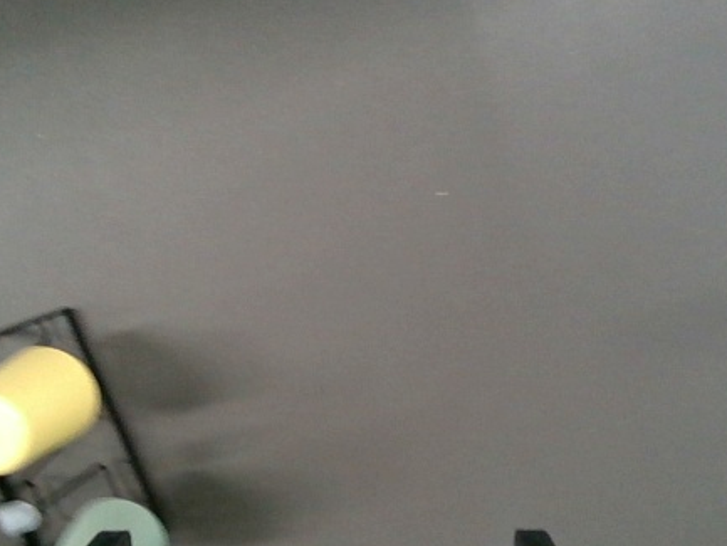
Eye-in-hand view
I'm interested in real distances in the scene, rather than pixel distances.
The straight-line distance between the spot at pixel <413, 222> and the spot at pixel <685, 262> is 22.5 cm.
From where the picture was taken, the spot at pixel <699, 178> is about 52.3 cm away.
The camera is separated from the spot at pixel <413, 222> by 53.5 cm.
